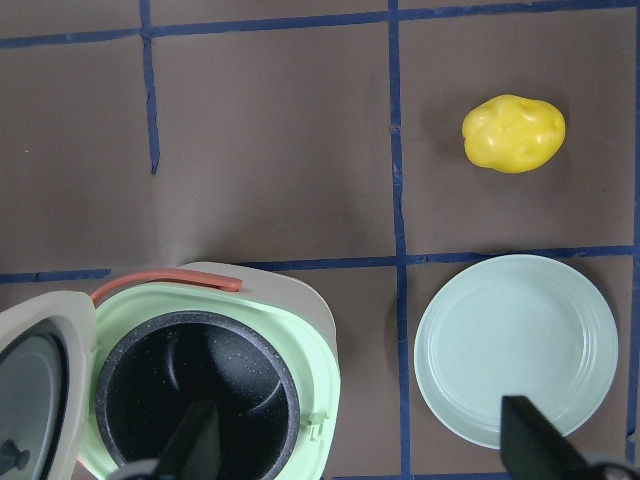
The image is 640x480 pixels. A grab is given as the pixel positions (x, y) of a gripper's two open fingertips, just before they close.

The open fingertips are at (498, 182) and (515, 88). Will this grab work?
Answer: Yes

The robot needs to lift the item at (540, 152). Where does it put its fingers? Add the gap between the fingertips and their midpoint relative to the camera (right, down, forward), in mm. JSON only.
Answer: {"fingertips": [[496, 182], [518, 88]], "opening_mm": 89, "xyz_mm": [172, -96, 438]}

